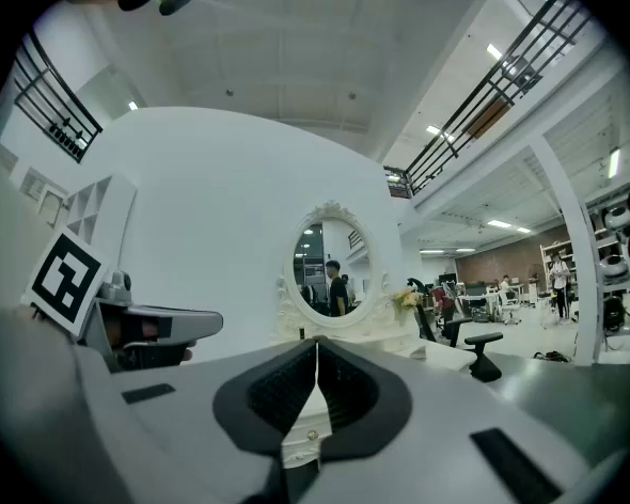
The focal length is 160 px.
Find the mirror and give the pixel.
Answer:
[330,265]

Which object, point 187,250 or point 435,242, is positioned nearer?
point 187,250

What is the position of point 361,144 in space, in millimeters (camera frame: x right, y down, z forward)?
(1453, -3390, 4480)

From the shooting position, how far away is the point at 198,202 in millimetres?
778

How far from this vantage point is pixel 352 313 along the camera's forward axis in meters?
0.822

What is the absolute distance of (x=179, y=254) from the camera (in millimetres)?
678

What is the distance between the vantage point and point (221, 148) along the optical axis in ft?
3.010

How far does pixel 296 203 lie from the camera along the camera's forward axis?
93.6 cm

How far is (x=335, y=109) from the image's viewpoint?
11.264ft

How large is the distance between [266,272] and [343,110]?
15.683 feet

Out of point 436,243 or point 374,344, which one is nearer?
point 374,344

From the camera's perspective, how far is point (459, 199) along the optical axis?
215.7 cm

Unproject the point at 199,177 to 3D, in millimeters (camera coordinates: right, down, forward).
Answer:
(-702, -456, 815)

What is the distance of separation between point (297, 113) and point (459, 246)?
6.127 m

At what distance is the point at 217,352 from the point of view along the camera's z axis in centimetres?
61.9

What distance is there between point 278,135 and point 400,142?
4720 millimetres

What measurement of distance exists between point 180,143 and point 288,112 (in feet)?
12.351

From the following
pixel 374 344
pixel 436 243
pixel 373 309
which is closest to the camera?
pixel 374 344
